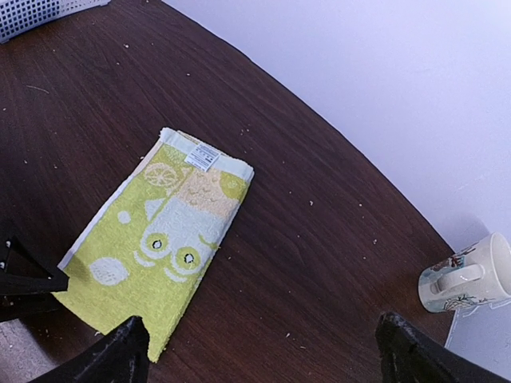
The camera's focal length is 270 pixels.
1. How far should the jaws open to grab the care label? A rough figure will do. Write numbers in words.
three centimetres
